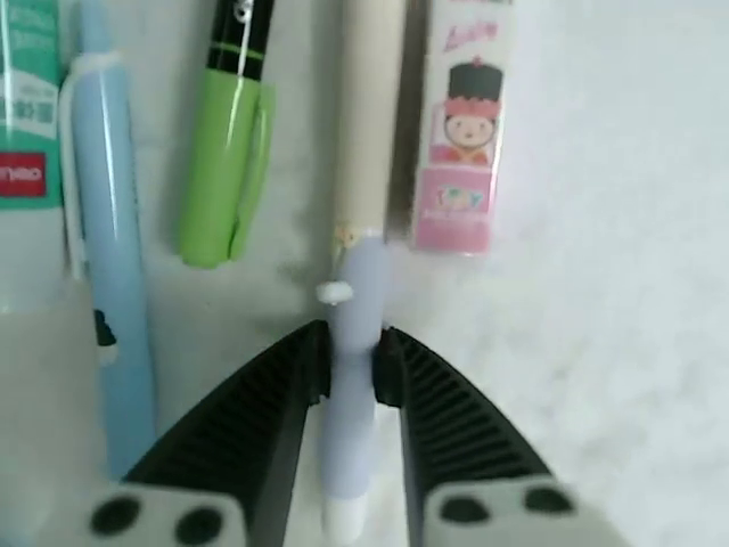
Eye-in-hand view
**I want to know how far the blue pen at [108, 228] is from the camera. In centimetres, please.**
about 14.5 cm

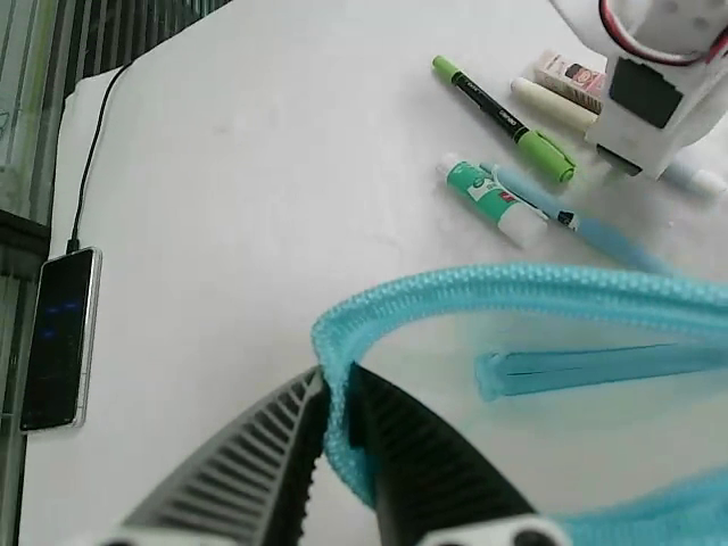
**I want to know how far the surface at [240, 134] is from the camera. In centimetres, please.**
about 32.8 cm

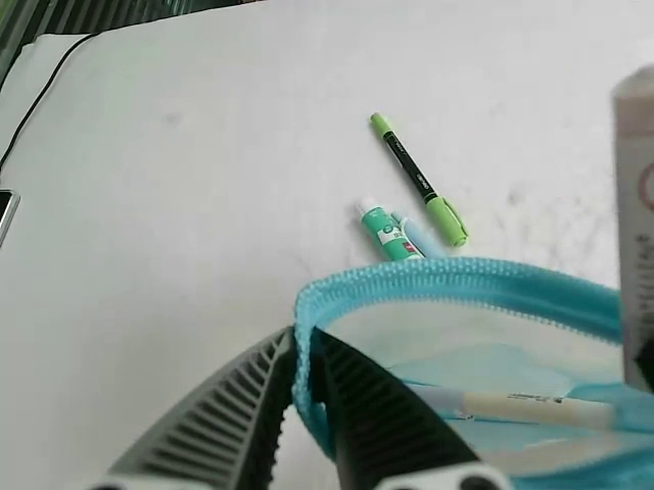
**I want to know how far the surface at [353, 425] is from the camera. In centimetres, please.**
about 9.5 cm

